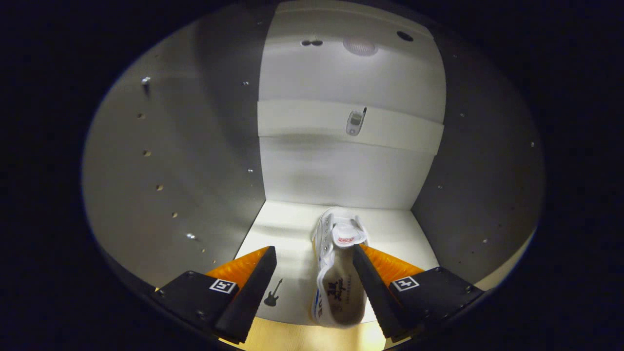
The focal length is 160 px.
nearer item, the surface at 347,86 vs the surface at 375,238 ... surface at 347,86
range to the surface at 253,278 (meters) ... 0.083
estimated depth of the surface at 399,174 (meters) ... 0.281
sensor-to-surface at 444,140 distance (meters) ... 0.217
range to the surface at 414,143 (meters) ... 0.243
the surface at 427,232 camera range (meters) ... 0.248
